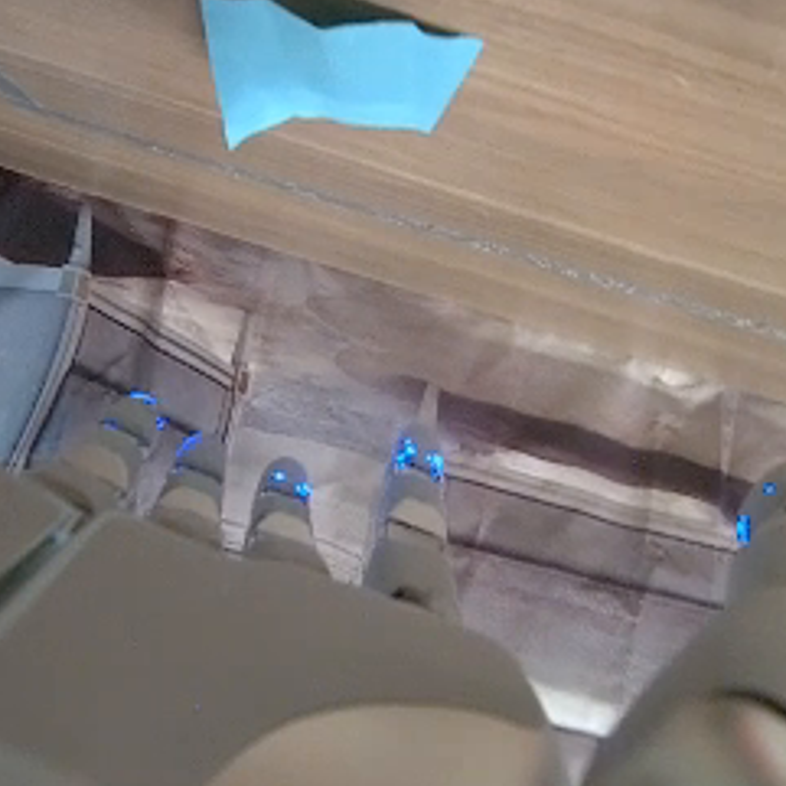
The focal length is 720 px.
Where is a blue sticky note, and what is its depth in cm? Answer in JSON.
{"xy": [331, 70], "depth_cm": 21.5}
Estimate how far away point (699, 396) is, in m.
0.683
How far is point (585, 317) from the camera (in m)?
0.547
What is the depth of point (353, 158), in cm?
32.3
